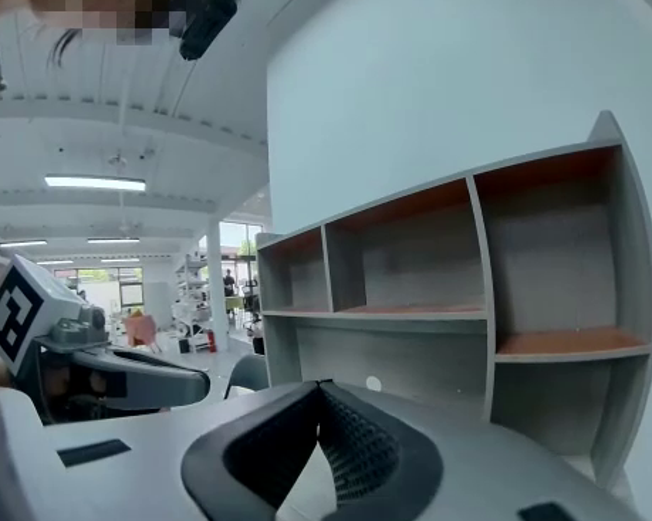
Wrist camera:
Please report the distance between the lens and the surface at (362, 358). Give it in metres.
Approximately 0.563 m
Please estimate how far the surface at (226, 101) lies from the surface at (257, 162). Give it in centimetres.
Approximately 103.0 cm
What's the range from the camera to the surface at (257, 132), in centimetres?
Approximately 223.4 cm
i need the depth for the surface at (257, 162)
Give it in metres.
Approximately 2.704 m
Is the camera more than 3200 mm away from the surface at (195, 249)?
Yes
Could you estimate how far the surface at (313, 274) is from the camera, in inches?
Approximately 27.4 in
